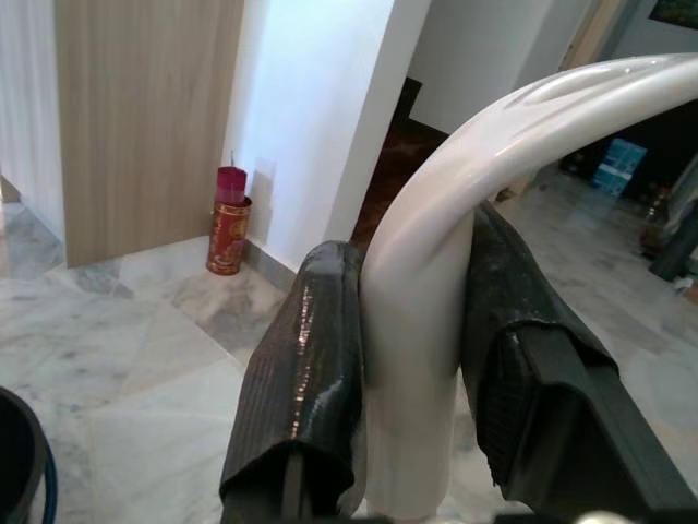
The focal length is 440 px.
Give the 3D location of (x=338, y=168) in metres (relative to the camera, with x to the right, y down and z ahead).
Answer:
(-0.028, -0.219, 1.114)

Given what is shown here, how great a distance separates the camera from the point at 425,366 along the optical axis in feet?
0.256

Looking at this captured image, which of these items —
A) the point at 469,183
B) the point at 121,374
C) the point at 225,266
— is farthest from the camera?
the point at 225,266

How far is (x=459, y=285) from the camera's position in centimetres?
7.1

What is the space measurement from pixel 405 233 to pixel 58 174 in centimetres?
118.5

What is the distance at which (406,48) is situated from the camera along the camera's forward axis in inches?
40.61

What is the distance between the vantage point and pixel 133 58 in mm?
989

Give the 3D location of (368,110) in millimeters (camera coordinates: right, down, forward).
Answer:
(44, -345, 1048)

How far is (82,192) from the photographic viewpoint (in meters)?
1.051

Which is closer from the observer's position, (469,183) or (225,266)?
(469,183)

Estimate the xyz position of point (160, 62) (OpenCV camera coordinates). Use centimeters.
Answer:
(-45.3, -46.0, 104.2)

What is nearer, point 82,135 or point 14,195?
point 82,135

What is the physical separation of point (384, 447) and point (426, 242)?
0.161ft

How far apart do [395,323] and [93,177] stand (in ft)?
3.881

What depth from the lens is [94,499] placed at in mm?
759

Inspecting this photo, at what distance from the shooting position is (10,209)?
1266mm

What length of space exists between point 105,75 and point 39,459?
0.814 m

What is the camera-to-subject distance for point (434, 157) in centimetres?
7.2

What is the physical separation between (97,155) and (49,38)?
0.827 feet

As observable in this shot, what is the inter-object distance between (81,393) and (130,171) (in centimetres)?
55.8

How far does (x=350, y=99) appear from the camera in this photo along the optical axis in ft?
3.447

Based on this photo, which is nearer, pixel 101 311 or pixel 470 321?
pixel 470 321

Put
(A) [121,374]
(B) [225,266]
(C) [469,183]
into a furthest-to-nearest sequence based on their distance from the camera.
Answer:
1. (B) [225,266]
2. (A) [121,374]
3. (C) [469,183]
